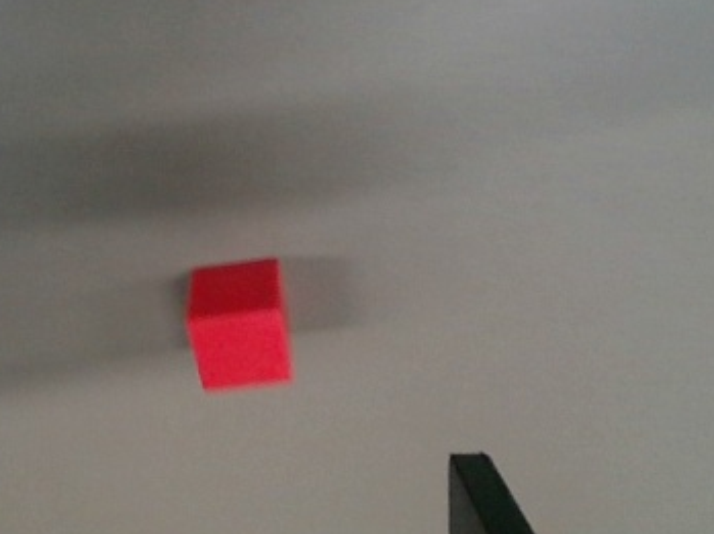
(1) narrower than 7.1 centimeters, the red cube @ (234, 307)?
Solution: yes
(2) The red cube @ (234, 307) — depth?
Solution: 29.9 centimeters
